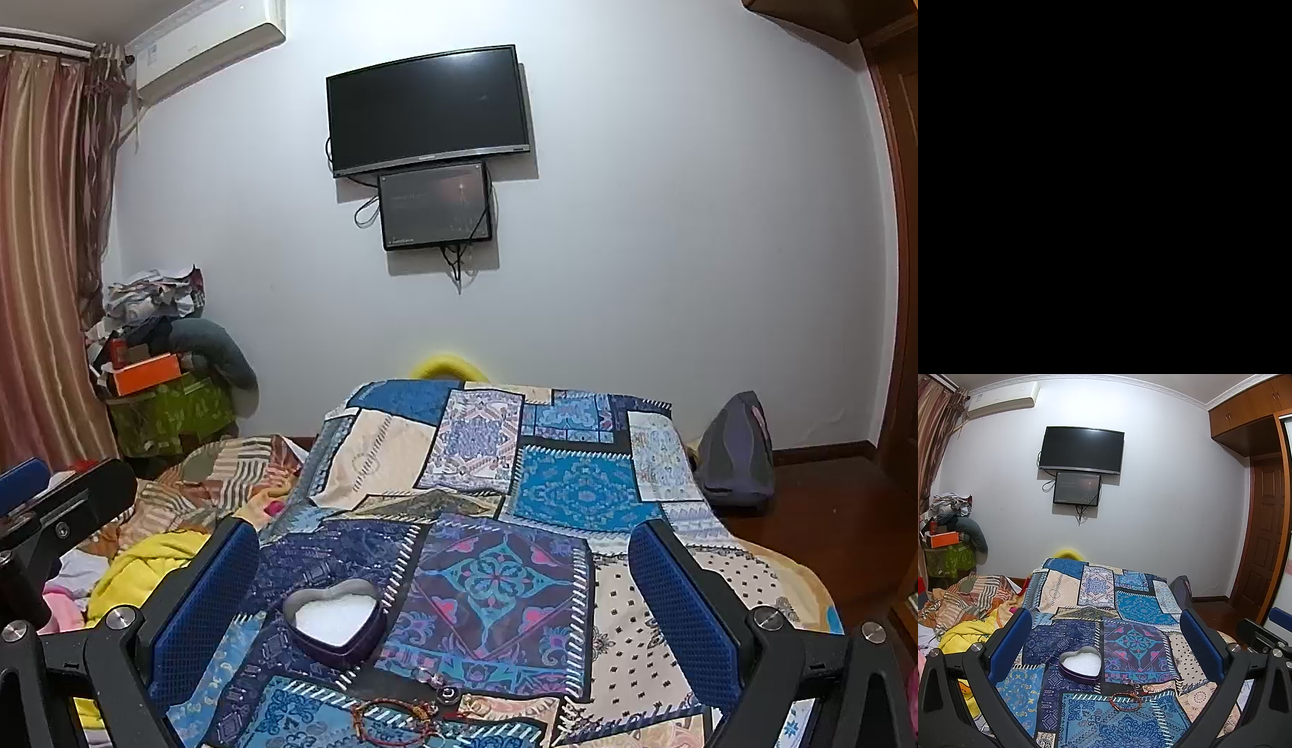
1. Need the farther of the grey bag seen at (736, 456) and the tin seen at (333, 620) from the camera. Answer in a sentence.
Of the grey bag seen at (736, 456) and the tin seen at (333, 620), the camera is farther from the grey bag.
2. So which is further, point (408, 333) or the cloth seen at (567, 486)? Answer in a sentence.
As for point (408, 333) and the cloth seen at (567, 486), the farther away is point (408, 333).
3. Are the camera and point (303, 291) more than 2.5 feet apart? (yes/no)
yes
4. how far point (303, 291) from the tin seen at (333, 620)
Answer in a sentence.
The tin seen at (333, 620) lies at a distance from point (303, 291) of about 5.1 feet.
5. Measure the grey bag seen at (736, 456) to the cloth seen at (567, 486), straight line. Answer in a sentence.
The Euclidean distance from the grey bag seen at (736, 456) to the cloth seen at (567, 486) measures 3.4 feet.
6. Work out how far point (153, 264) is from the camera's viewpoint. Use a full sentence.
The distance between the camera and point (153, 264) comes out to 5.9 feet.
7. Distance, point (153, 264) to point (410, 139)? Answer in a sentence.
The real-world distance between point (153, 264) and point (410, 139) is approximately 4.7 feet.
